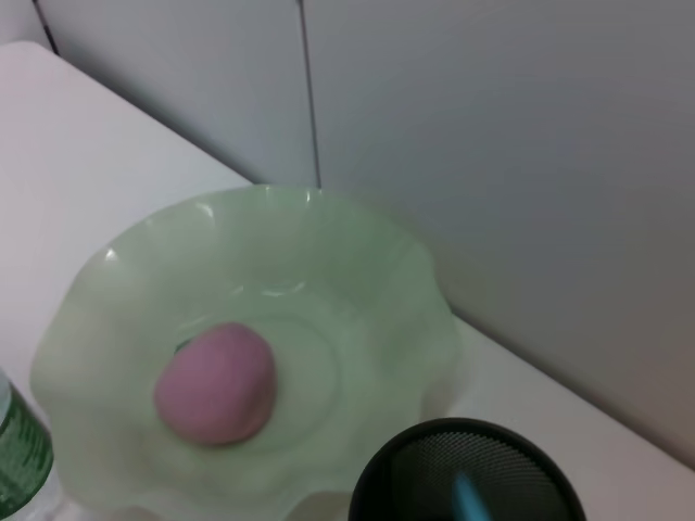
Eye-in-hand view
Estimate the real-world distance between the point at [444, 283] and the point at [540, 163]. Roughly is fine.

Roughly 0.13 metres.

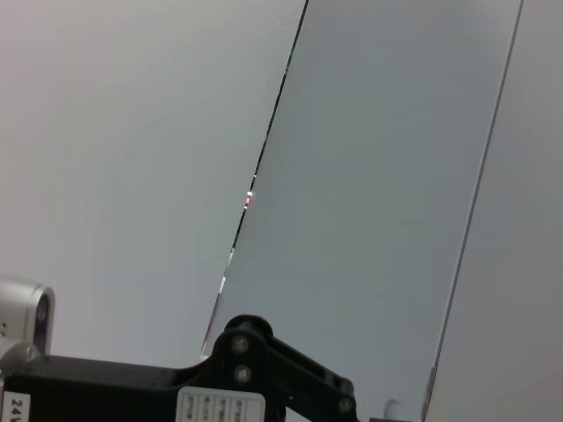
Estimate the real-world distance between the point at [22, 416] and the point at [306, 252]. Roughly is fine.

Roughly 0.57 metres.

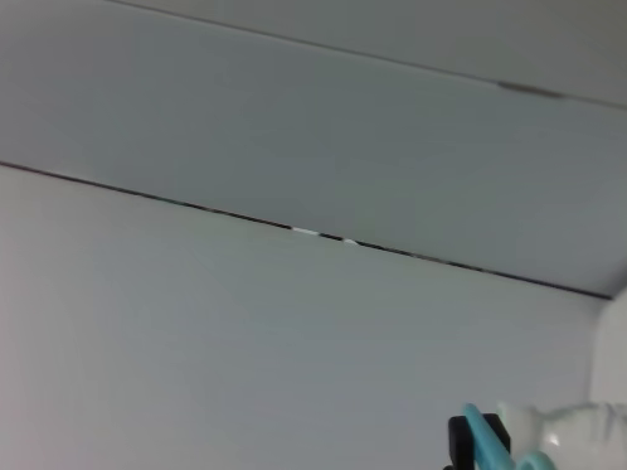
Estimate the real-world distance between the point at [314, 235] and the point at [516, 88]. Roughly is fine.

Roughly 0.42 metres.

